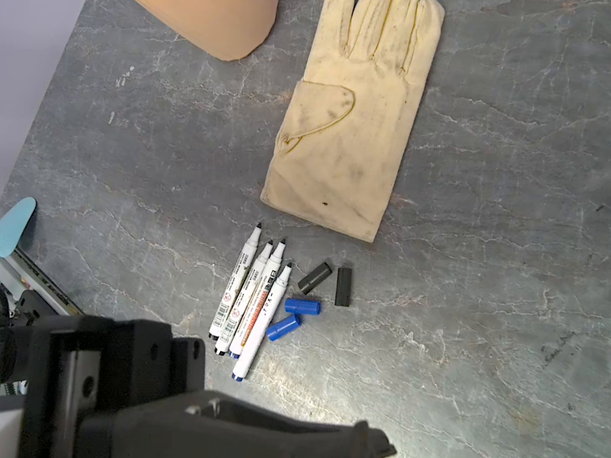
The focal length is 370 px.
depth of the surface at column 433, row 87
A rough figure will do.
approximately 36 cm

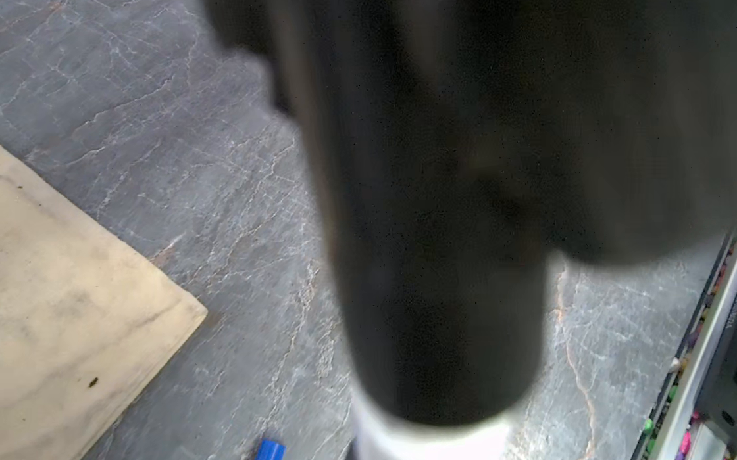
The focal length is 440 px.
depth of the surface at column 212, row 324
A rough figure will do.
approximately 27 cm

